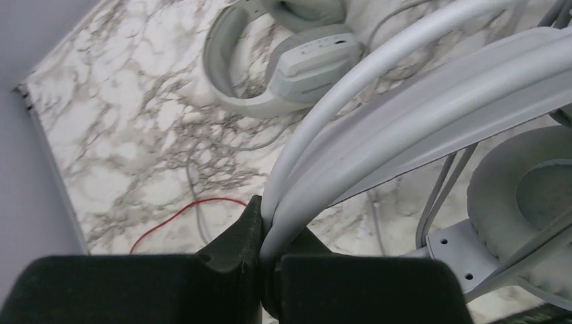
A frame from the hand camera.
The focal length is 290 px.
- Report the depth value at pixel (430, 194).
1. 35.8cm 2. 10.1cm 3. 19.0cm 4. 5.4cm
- 1.
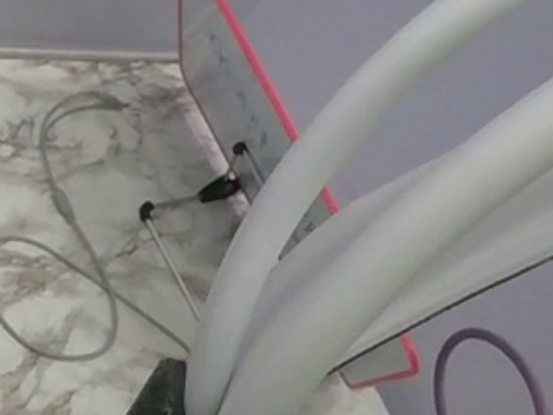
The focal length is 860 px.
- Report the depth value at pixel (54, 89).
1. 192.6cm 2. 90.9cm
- 2.
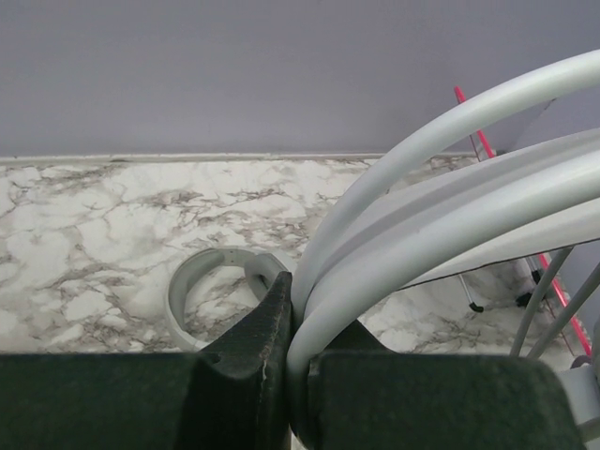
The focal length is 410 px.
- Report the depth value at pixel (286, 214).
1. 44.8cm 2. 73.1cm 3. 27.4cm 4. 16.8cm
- 2.
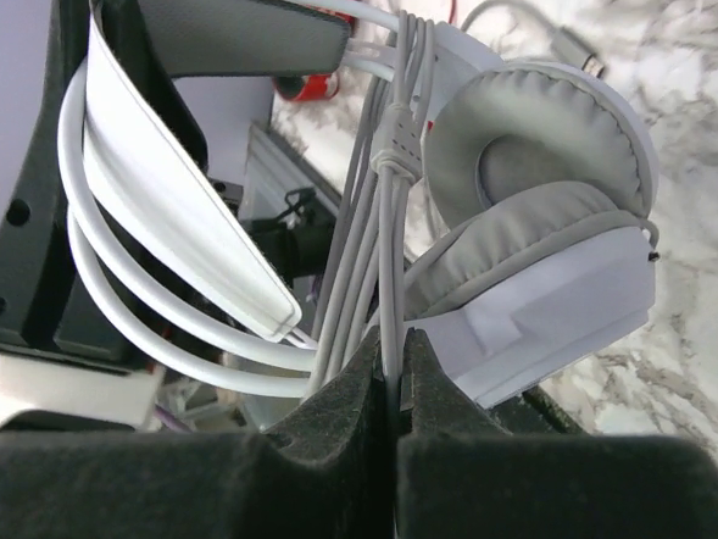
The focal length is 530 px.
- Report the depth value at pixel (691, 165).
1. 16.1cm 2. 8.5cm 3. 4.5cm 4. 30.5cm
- 4.
